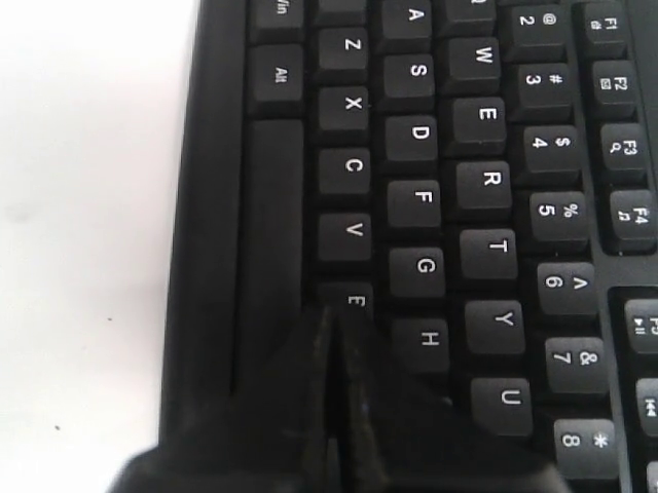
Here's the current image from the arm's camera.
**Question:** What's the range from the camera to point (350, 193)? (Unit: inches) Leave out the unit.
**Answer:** 5.5

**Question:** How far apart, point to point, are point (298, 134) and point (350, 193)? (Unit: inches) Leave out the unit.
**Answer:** 0.9

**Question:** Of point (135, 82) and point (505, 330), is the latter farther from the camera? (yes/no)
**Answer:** no

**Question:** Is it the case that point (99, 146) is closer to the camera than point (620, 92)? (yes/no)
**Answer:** no

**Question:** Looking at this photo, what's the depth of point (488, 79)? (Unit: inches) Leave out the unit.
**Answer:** 5.8

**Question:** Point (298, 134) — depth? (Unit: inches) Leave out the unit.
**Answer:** 5.7

